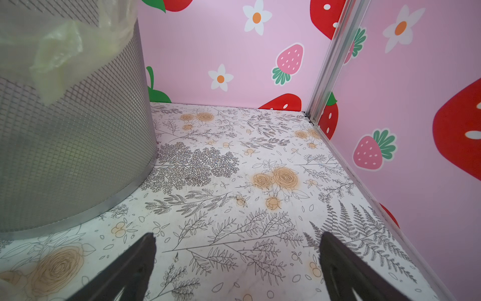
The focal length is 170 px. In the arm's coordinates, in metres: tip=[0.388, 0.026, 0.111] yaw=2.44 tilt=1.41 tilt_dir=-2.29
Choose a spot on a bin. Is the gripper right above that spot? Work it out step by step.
Bin: at (78, 145)
Spot straight below the gripper: below the image
Offset right in the image ~ -0.138 m
Offset up in the image ~ 0.075 m
Image right, in the arm's axes = (cos(yaw), sin(yaw)) = (cos(2.44), sin(2.44)) = (-0.764, 0.645)
Image up, in the arm's axes = (-sin(yaw), cos(yaw)) = (-0.645, -0.764)
Move = offset right * image right + offset up * image up = -0.138 * (-0.764, 0.645) + 0.075 * (-0.645, -0.764) = (0.057, -0.146) m
Target = tip + move = (0.388, 0.026) + (0.057, -0.146) = (0.445, -0.120) m
Distance to move = sqrt(0.057**2 + (-0.146)**2) = 0.157 m
Lined up (within 0.02 m)? 0.157 >= 0.02, so no
